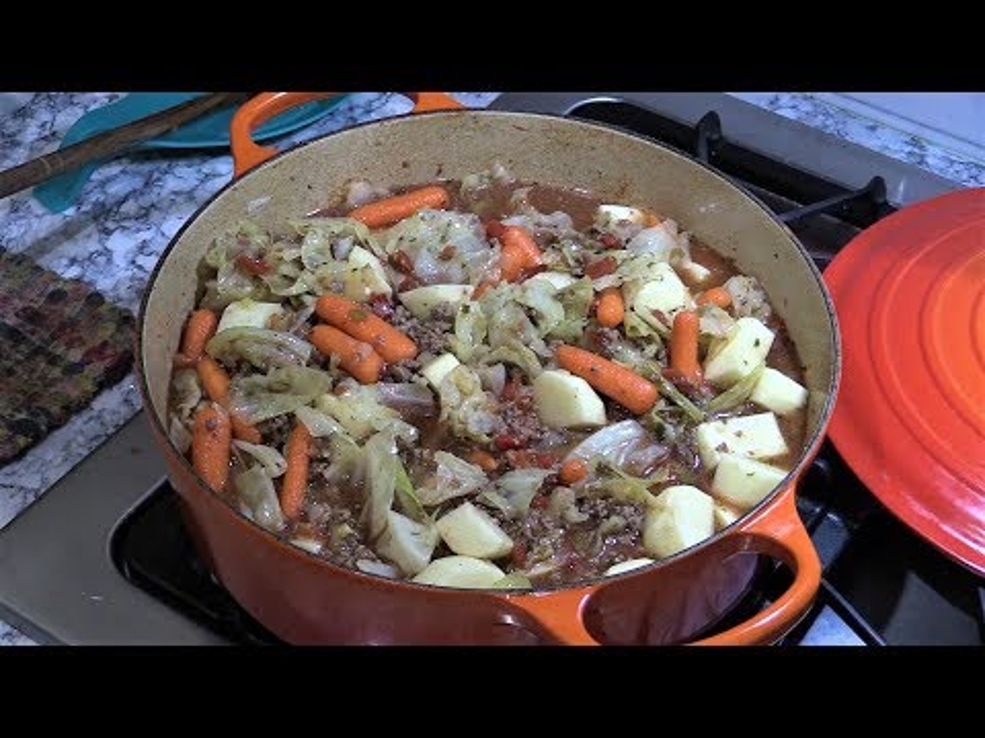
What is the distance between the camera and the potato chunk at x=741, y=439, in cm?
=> 76.7 cm
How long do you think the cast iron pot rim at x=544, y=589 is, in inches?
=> 10.3 in
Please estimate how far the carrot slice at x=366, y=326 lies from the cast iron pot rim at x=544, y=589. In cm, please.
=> 20.5 cm
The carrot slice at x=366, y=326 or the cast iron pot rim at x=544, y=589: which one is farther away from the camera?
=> The carrot slice
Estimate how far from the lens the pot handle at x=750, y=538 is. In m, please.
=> 0.663 m
